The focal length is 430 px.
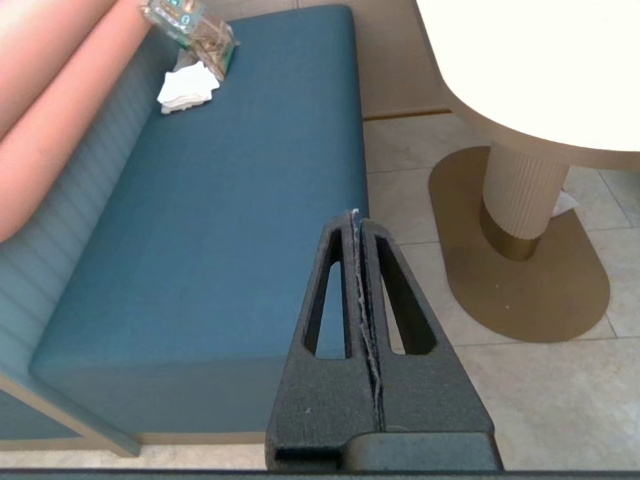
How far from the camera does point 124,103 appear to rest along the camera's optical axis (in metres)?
0.966

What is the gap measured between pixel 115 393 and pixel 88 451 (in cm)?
37.6

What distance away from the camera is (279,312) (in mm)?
631

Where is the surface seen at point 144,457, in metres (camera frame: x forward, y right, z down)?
(0.944, -0.387, 0.478)

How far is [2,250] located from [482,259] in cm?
105.8

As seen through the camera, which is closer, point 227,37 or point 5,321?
point 5,321

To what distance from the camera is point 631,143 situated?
1.138ft

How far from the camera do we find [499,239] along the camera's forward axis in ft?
3.831

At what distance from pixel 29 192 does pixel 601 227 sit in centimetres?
133.6

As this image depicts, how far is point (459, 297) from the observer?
3.647ft

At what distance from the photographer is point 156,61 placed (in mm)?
1116

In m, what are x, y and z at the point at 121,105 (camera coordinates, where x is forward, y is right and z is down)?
(0.955, -0.438, -0.297)

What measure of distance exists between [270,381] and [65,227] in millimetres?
452

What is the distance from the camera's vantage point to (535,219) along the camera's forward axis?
41.91 inches

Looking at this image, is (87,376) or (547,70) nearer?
(547,70)

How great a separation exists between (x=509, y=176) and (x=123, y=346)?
0.881 metres

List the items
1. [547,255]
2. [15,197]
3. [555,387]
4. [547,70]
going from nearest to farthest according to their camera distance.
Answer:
[547,70] < [15,197] < [555,387] < [547,255]

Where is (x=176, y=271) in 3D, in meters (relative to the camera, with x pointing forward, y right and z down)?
(0.712, -0.236, 0.050)

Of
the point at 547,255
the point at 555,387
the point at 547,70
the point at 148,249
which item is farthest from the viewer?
the point at 547,255

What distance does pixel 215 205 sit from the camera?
805mm

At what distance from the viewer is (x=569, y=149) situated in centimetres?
35.8

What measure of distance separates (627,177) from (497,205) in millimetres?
526
